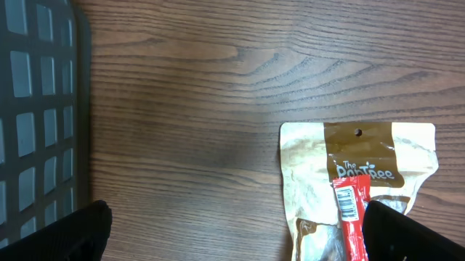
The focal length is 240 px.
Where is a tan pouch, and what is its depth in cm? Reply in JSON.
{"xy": [383, 149], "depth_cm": 23.7}
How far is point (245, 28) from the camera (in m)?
0.225
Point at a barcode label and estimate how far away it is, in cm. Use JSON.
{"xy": [344, 192], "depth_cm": 22.1}
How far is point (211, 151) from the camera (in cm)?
24.8
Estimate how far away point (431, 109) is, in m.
0.236
